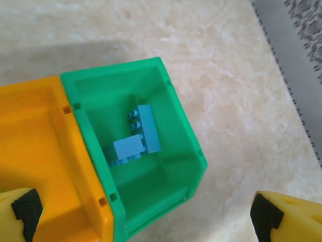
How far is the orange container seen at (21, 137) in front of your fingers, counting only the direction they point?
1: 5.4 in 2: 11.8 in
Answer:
1
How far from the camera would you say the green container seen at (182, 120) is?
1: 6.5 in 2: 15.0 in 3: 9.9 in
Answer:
3
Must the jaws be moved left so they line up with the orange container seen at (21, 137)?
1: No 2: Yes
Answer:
2
